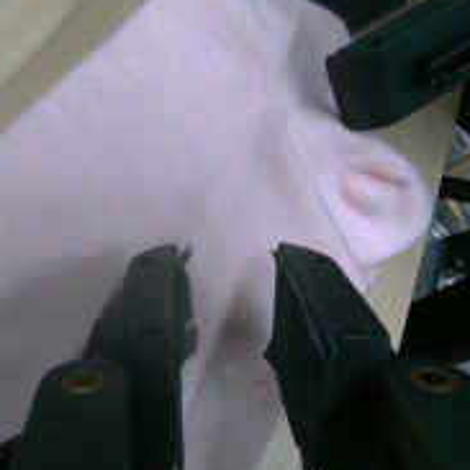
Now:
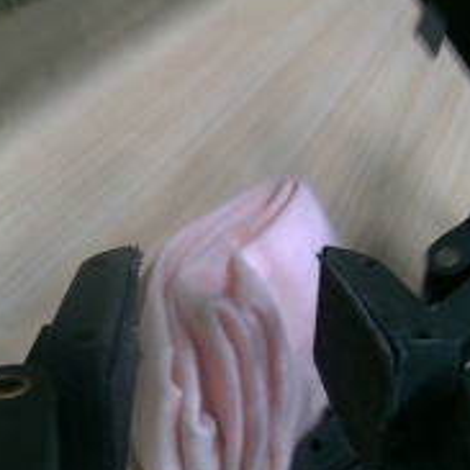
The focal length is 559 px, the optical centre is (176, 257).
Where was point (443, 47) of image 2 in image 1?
out of view
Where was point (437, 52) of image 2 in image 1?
out of view
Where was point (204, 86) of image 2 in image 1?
out of view
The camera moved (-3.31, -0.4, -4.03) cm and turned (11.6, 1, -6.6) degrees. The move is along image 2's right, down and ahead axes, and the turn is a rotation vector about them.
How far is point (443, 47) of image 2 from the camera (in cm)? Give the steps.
In image 1: out of view, so can't triangulate
Depth ≈ 34.4 cm
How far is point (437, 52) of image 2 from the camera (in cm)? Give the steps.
In image 1: out of view, so can't triangulate
Depth ≈ 33.0 cm
